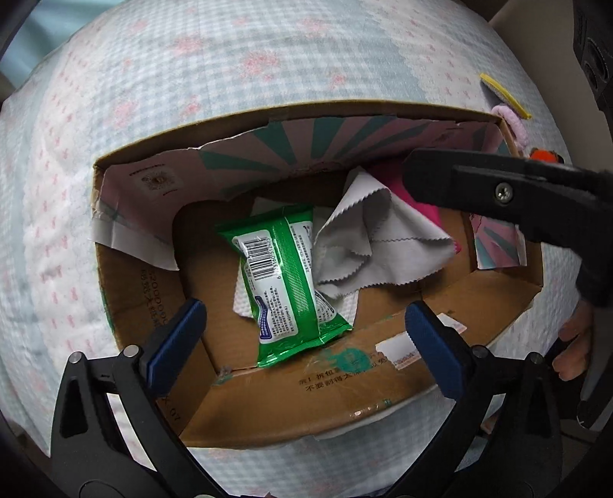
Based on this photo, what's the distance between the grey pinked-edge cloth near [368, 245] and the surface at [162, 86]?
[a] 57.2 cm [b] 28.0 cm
b

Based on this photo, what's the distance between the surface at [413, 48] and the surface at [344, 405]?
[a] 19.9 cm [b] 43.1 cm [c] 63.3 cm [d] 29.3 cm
b

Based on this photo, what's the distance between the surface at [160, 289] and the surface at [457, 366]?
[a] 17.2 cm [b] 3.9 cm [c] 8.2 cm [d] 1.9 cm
a

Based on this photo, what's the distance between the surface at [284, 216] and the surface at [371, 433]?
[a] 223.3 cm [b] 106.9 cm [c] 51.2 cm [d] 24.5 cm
d

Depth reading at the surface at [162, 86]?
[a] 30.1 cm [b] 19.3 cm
b

